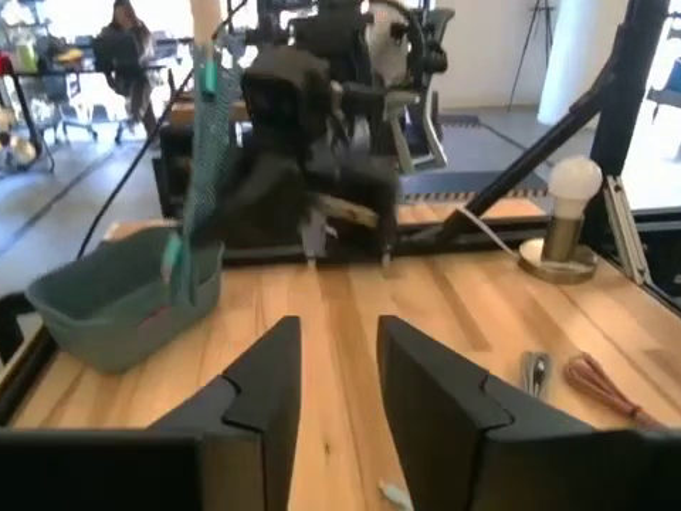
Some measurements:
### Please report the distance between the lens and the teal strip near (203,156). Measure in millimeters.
265 mm.

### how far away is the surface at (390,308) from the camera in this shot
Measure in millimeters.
582 mm.

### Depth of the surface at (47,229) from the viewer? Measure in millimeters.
2717 mm.

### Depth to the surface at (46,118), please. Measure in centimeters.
355 cm.

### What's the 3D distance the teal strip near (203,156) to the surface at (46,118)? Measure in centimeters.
417 cm.

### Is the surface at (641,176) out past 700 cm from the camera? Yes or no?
No.

